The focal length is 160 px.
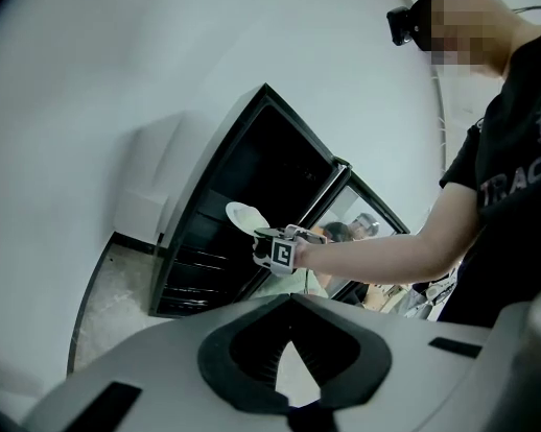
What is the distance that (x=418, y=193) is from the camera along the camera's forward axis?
1812 millimetres

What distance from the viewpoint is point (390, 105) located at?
0.936 metres

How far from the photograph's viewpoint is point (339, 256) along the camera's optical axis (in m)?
0.283

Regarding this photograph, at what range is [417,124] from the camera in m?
1.113

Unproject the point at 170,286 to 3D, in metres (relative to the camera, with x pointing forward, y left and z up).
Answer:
(0.703, 0.511, -0.355)

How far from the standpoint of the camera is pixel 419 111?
3.368 feet

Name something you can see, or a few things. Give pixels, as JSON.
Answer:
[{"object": "fridge", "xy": [225, 208]}, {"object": "plate", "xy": [247, 217]}]

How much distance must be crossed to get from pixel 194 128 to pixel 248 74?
0.377m

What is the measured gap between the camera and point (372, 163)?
121.0cm

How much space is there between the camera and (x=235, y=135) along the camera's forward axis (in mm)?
354

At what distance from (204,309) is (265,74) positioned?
1.269m

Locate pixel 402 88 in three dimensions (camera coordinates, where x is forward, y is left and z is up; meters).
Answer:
(0.858, -1.116, 1.130)

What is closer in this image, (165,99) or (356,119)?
(165,99)

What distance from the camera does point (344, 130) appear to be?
0.969 meters

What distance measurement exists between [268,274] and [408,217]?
2.784 meters

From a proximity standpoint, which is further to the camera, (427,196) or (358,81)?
(427,196)

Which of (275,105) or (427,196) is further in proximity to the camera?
(427,196)

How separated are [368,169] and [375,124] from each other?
1.307 feet
